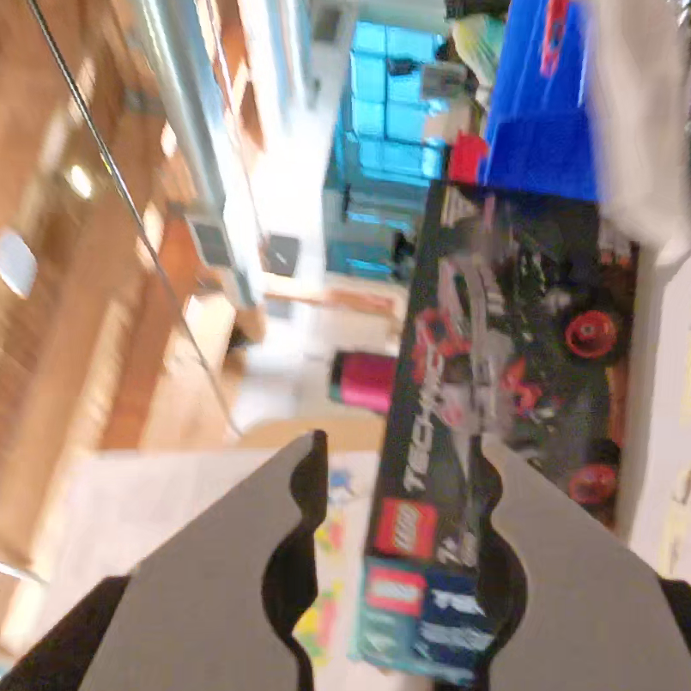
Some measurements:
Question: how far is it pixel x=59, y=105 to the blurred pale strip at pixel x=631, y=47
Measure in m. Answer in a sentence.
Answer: Taking depth into account, pixel x=59, y=105 and the blurred pale strip at pixel x=631, y=47 are 4.759 m apart.

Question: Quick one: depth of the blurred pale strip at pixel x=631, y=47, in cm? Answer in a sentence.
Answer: The blurred pale strip at pixel x=631, y=47 sits 12.7 cm from the camera.

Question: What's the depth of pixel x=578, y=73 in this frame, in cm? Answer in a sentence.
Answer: The z-distance from the camera to pixel x=578, y=73 is 70.2 cm.

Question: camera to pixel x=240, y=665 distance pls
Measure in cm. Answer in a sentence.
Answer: From where the picture was taken, pixel x=240, y=665 is about 7.6 cm away.

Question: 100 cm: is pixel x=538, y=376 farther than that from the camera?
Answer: nope

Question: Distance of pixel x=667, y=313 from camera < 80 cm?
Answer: yep

